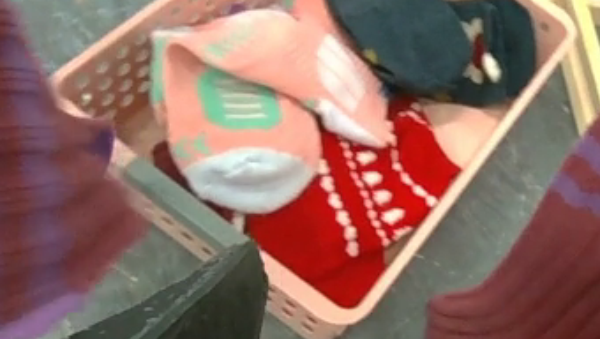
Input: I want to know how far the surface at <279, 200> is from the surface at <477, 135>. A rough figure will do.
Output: 0.19 m
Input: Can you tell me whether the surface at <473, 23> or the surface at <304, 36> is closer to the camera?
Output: the surface at <304, 36>
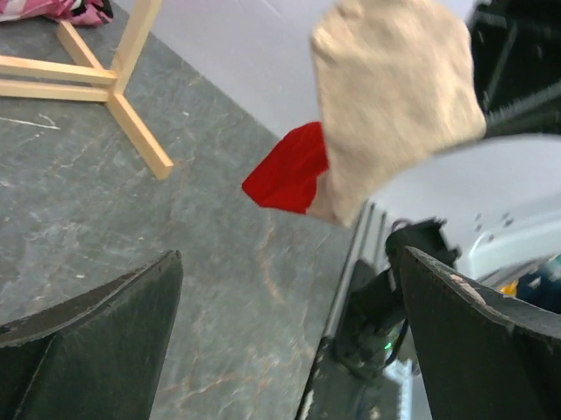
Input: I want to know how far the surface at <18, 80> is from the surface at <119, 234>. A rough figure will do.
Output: 0.20 m
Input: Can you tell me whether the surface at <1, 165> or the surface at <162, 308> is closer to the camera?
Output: the surface at <162, 308>
